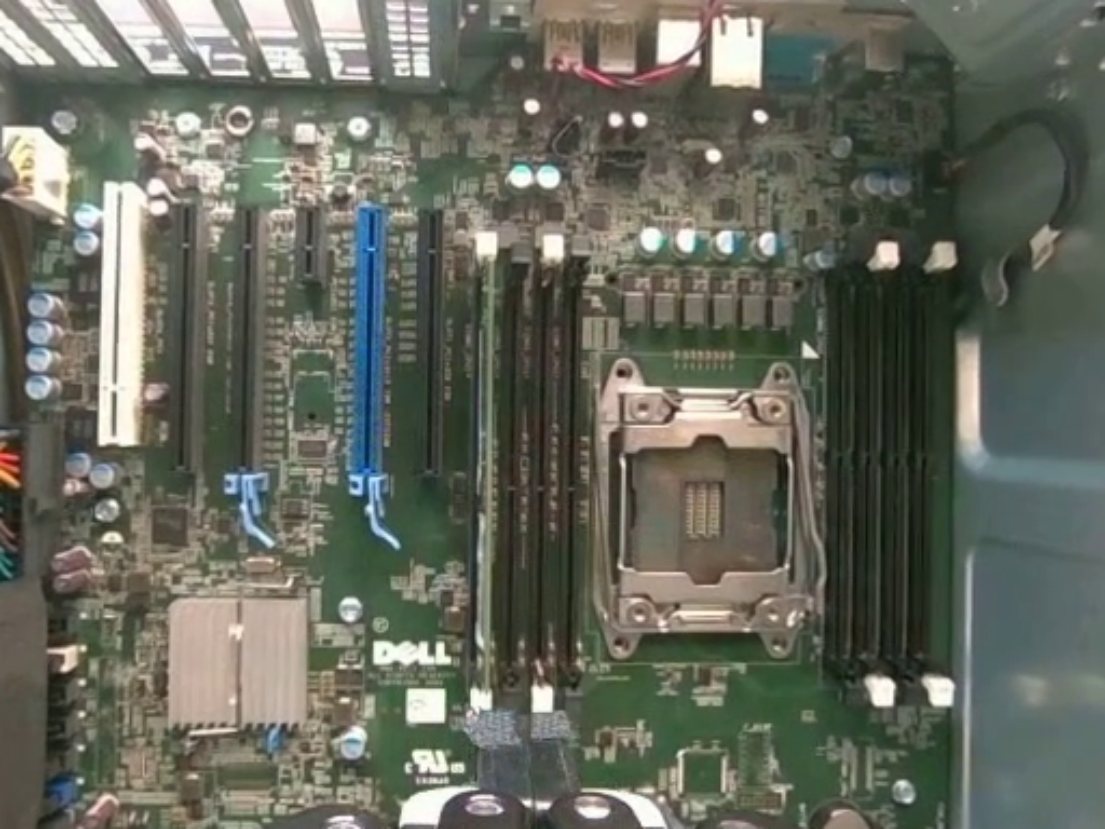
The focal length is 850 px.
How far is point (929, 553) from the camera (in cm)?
30.1
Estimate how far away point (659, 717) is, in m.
0.299
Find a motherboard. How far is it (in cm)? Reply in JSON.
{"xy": [443, 400], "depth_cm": 29.7}
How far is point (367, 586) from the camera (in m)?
0.295
